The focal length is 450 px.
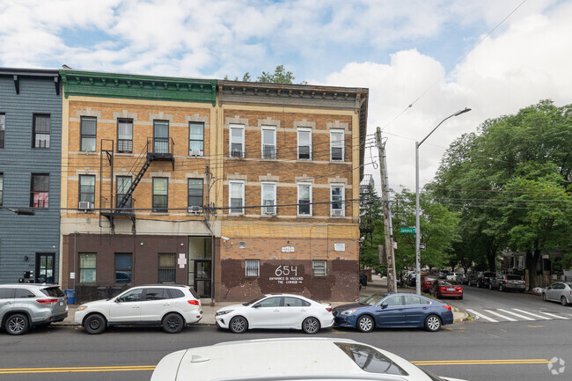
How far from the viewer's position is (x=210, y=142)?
24297 millimetres

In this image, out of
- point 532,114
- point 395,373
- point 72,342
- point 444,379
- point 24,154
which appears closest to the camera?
point 395,373

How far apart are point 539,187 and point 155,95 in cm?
2617

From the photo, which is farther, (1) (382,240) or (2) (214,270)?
(1) (382,240)

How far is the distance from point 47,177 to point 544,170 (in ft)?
111

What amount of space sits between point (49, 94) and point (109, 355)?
16.8 metres

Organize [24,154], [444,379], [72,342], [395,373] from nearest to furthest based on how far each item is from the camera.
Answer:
[395,373], [444,379], [72,342], [24,154]

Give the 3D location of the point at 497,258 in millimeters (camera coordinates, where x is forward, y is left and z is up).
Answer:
(63969, -30086, -9633)

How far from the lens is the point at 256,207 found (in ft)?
75.2

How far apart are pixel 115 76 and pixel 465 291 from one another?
104 feet

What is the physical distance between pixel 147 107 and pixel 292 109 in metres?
7.82

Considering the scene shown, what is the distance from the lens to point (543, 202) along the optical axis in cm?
3083

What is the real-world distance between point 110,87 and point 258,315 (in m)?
15.2

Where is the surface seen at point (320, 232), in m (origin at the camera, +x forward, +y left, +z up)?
(24.77, -1.91, -2.32)

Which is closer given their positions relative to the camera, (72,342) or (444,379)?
(444,379)

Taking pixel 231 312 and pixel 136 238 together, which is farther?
pixel 136 238

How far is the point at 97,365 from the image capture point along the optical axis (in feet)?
34.0

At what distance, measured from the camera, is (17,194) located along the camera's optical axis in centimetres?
2291

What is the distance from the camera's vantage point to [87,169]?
23266 mm

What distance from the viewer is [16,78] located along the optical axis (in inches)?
897

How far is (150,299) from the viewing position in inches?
602

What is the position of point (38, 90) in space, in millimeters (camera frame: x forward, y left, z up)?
(23266, 12808, 5187)

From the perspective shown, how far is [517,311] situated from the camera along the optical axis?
23453 mm
